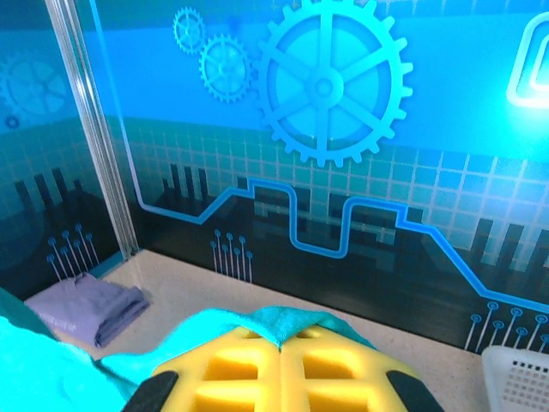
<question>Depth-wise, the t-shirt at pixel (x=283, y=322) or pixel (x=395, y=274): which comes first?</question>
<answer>The t-shirt at pixel (x=283, y=322).</answer>
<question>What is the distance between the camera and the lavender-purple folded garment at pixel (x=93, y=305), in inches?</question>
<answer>Around 29.4in.</answer>
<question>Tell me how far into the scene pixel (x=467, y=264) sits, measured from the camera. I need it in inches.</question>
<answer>Around 23.5in.</answer>
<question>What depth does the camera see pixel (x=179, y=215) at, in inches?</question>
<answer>Around 35.2in.</answer>
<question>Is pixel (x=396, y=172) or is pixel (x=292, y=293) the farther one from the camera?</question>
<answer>Pixel (x=292, y=293).</answer>
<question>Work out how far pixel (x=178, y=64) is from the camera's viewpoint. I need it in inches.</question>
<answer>Around 27.3in.</answer>
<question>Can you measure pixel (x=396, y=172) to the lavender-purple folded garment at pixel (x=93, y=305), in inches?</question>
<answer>Around 27.4in.</answer>
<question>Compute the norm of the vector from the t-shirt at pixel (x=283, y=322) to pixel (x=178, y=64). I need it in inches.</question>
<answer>Around 28.4in.</answer>
